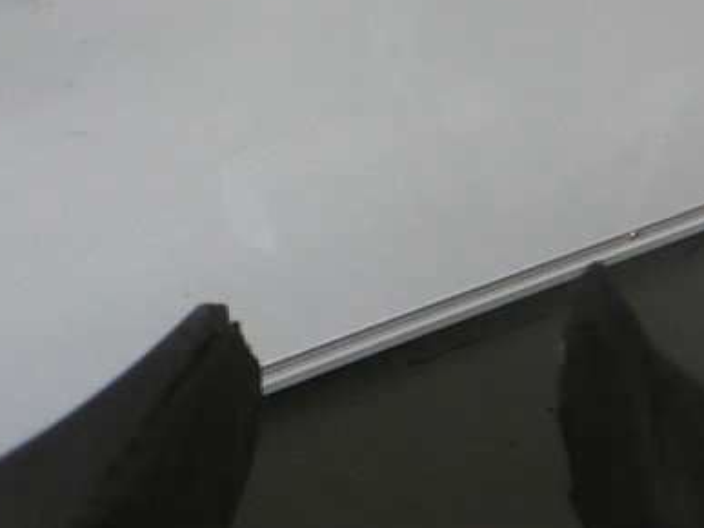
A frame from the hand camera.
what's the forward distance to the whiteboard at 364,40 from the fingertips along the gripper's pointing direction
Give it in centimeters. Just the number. 28.9
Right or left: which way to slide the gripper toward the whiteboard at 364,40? left
